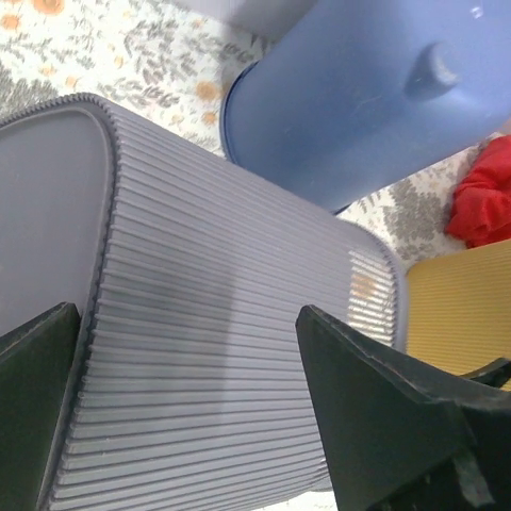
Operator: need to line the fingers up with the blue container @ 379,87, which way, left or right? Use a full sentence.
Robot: The blue container @ 379,87 lies to the gripper's right.
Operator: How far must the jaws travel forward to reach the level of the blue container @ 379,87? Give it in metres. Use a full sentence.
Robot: Projected onto the approach axis, the distance from the fingertips to the blue container @ 379,87 comes to 0.252 m.
